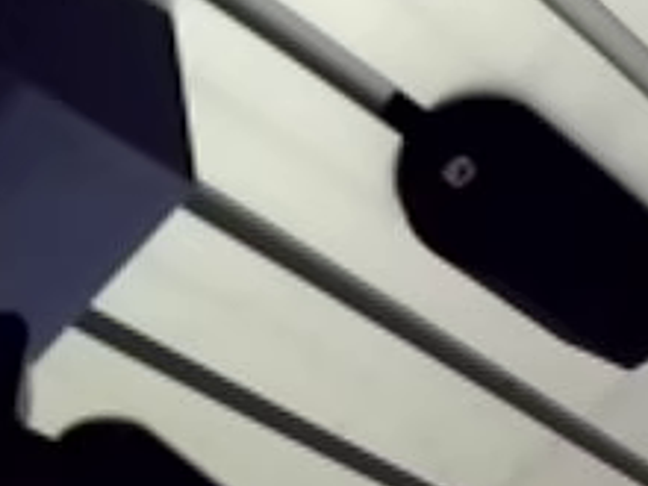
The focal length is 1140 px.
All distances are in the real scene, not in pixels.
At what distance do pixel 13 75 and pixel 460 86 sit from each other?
5.19 inches

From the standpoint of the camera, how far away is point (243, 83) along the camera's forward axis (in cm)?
27.2

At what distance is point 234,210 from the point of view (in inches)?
11.90

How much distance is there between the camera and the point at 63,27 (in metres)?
0.21

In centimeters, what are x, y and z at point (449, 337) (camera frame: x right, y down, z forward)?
(3.9, 2.9, 34.5)

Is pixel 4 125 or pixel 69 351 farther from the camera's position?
pixel 69 351

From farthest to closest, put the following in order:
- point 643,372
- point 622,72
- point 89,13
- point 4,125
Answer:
point 643,372, point 622,72, point 89,13, point 4,125

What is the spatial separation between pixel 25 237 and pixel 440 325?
168 millimetres

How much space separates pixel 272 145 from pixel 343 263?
0.143 ft

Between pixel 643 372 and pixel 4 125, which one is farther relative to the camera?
pixel 643 372

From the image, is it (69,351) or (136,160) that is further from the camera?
(69,351)

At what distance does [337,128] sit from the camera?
0.932 ft

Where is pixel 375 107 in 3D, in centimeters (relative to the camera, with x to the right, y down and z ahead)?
(1.4, -3.5, 29.3)

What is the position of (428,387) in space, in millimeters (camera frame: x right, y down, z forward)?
(33, 44, 346)

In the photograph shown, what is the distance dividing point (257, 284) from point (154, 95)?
0.10 m

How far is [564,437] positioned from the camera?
1.223 feet

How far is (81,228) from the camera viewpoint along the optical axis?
0.669 ft

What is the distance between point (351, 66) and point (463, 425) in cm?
13.3

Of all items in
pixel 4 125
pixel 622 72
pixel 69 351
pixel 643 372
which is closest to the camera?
pixel 4 125

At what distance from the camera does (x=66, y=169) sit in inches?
7.71

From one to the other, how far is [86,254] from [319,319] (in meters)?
0.12

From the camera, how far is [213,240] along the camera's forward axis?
299 mm

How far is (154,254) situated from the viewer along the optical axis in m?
0.30
